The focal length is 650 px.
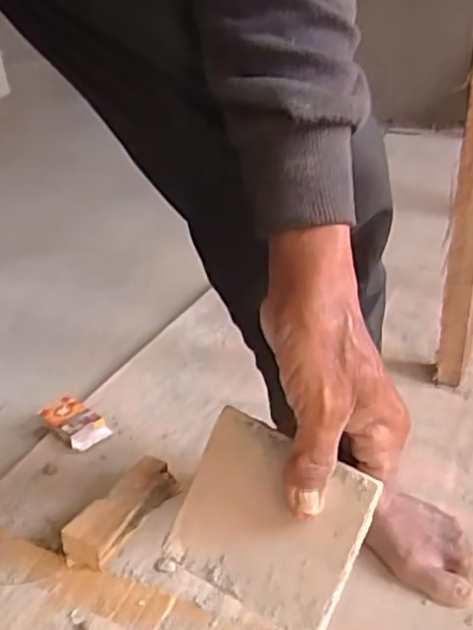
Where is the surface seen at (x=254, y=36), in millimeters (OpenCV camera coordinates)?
(9, -141, 338)

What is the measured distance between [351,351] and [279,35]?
163 mm

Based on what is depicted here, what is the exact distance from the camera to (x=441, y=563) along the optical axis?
2.043 feet

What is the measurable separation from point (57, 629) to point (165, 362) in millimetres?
465

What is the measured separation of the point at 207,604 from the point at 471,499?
31.3cm

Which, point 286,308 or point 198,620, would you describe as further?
point 198,620

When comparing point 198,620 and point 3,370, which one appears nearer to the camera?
point 198,620

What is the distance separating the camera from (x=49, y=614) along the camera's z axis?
2.036 feet

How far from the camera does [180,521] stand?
37.8 cm

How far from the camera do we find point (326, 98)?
336 millimetres

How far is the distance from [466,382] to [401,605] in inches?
15.15

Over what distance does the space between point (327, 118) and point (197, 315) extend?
2.582 ft

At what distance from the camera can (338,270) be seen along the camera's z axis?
1.099 feet

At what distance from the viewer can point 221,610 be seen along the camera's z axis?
2.009 feet

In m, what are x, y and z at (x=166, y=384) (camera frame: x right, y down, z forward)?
(-0.104, 0.104, 0.959)

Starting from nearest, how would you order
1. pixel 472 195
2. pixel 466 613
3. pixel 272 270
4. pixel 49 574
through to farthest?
pixel 272 270
pixel 466 613
pixel 49 574
pixel 472 195

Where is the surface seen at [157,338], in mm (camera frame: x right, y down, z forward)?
(-130, 40, 1070)

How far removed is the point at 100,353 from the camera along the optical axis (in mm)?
1086

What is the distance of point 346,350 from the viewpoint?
12.80 inches

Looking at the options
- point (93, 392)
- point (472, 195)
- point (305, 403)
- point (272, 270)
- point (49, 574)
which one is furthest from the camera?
point (93, 392)

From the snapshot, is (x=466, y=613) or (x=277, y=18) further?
(x=466, y=613)

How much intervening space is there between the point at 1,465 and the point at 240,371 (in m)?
0.359

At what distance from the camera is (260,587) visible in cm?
34.2
